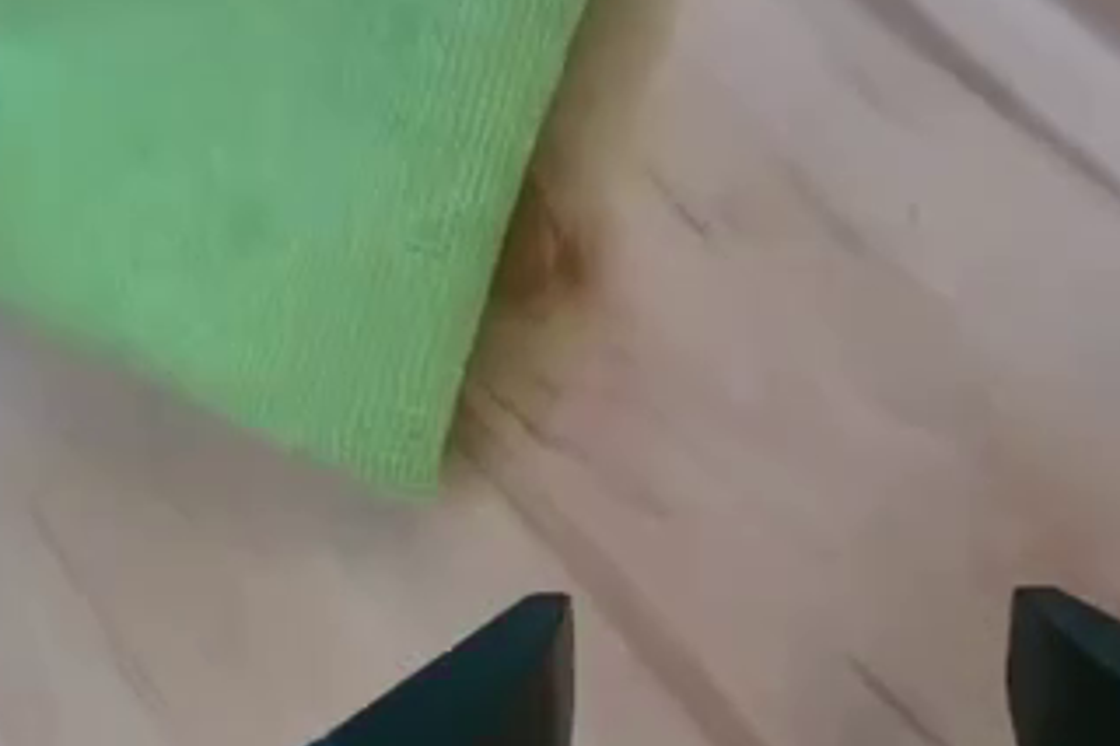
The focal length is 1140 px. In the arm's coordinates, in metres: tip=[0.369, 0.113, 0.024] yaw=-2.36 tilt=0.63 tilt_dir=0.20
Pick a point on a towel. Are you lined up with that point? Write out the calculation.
Towel: at (187, 127)
Where the gripper would land if lowered straight down: (914, 595)
Error right in the picture ≈ -0.118 m
Error up in the picture ≈ 0.068 m
Picture right, in the arm's axes = (cos(yaw), sin(yaw)) = (cos(-2.36), sin(-2.36)) = (-0.710, -0.704)
Picture up, in the arm's axes = (-sin(yaw), cos(yaw)) = (0.704, -0.710)
Move = error right · picture right + error up · picture up = -0.118 · (-0.710, -0.704) + 0.068 · (0.704, -0.710) = (0.132, 0.035) m
Goal = tip + move = (0.369, 0.113) + (0.132, 0.035) = (0.501, 0.148) m
Length of the move = √(0.132² + 0.035²) = 0.137 m
Lined up (within 0.02 m)? 0.137 ≥ 0.02, so no
